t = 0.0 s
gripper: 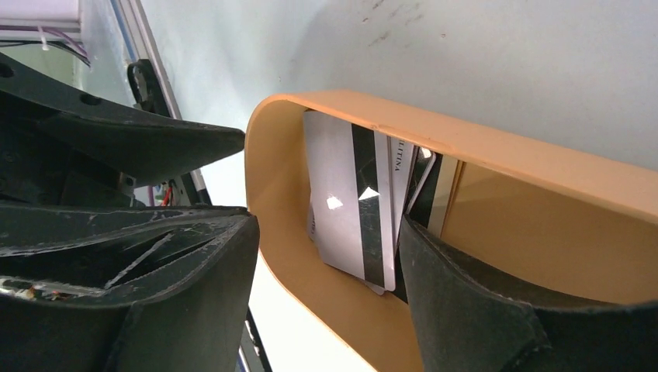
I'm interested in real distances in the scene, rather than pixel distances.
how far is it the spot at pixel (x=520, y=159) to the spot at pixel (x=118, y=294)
9.9 cm
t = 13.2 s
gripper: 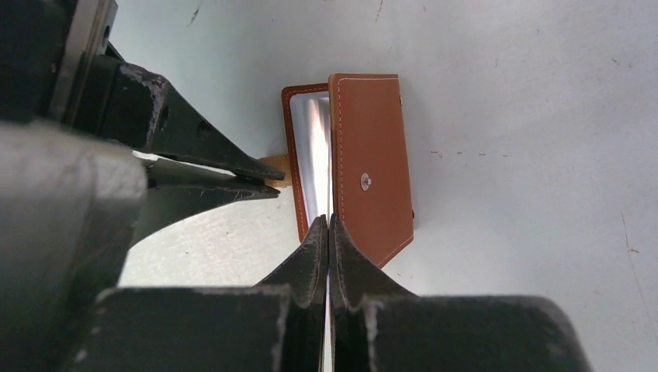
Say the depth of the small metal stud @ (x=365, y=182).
16.3 cm
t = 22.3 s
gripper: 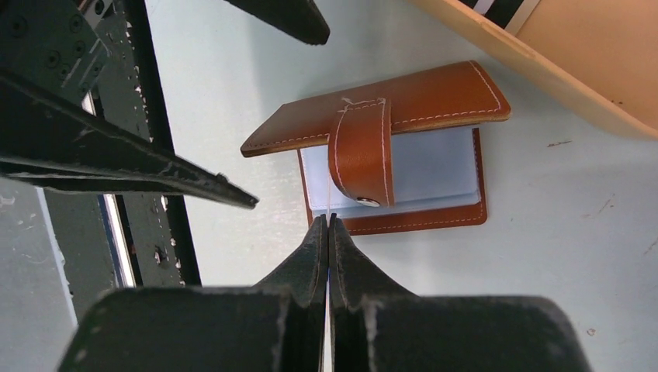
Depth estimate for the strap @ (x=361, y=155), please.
11.8 cm
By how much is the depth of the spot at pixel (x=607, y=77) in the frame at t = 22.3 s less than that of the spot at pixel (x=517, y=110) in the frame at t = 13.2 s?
5.5 cm
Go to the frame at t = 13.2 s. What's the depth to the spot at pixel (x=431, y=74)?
20.8 cm
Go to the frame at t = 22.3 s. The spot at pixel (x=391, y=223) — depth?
18.7 cm
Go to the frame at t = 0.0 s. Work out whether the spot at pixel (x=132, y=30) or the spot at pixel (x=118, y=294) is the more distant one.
the spot at pixel (x=132, y=30)
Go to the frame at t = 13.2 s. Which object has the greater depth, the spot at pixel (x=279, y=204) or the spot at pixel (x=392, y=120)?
the spot at pixel (x=279, y=204)
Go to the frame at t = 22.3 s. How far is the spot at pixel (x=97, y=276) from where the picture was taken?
27.2 cm
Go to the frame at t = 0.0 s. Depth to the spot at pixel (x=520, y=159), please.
8.6 cm
